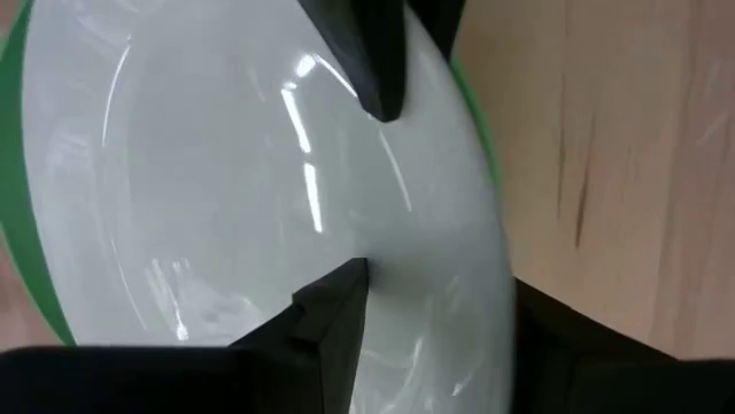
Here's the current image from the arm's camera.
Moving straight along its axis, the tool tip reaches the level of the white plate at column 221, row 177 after 2.9 cm.
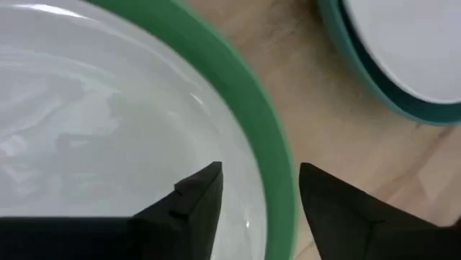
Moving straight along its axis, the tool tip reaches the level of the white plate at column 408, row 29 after 9.9 cm.
